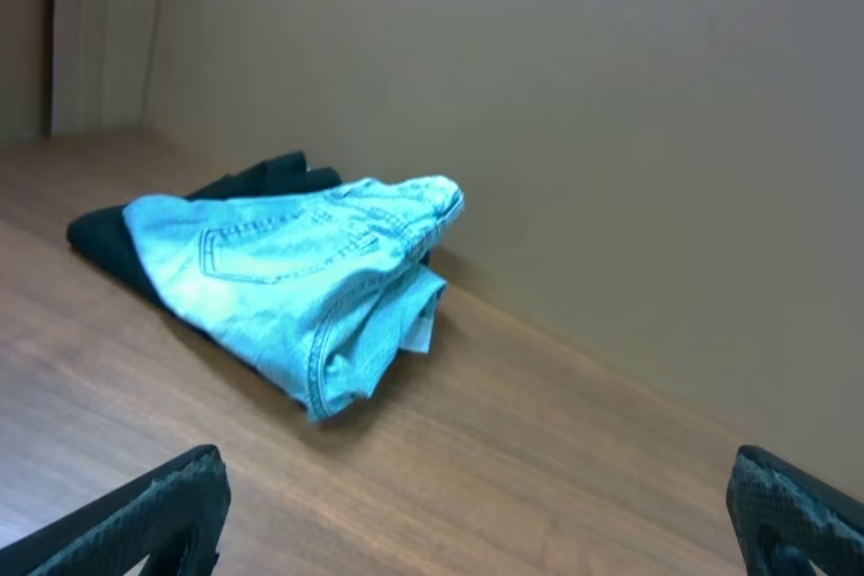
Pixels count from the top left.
the denim at (292, 272) along-axis offset from the fingertips (meters) = 0.319
TCP lateral offset to the denim at (292, 272) (meters) = 0.157 left
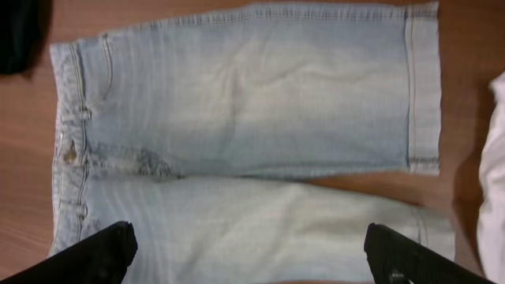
the denim at (278, 91) along-axis offset from the fingertips (meters) = 0.262
TCP lateral offset to the denim at (278, 91) (meters) = 0.035 right
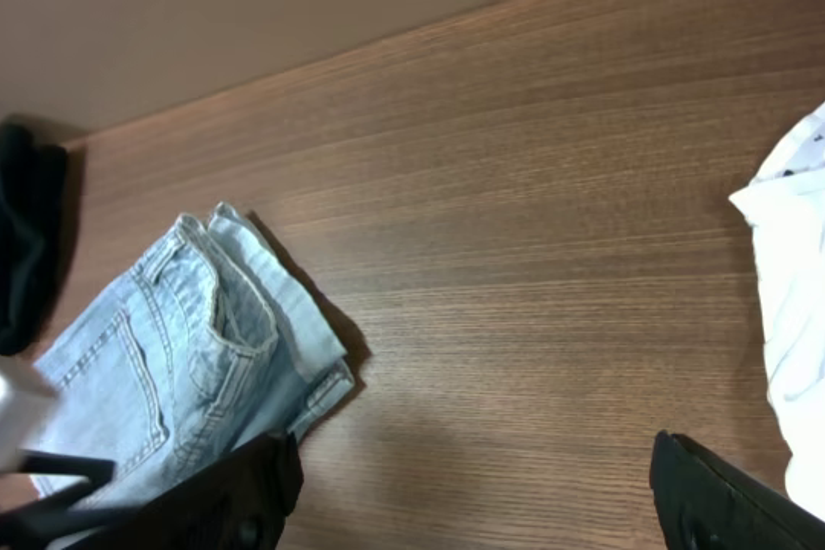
the denim along-axis offset from the fingertips (meters) = 0.213
TCP lateral offset to the denim (meters) = 0.198 left
